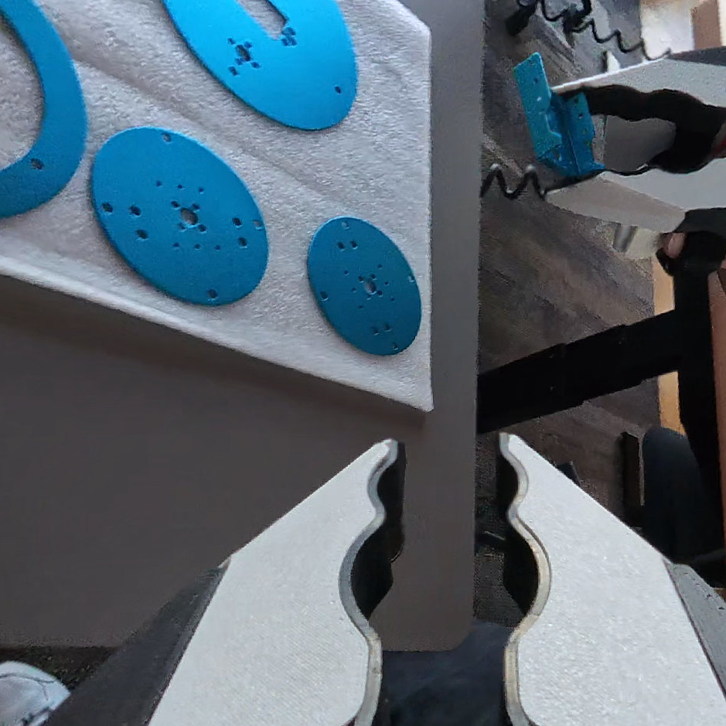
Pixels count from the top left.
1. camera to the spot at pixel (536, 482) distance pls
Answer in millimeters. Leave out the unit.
109
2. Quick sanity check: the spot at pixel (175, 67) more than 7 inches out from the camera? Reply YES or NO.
YES.
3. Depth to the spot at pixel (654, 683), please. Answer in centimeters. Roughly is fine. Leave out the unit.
6
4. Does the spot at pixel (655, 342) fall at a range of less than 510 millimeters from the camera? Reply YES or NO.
NO.
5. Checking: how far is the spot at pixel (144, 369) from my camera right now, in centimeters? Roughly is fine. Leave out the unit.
29
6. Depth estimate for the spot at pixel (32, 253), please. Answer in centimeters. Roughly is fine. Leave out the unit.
28
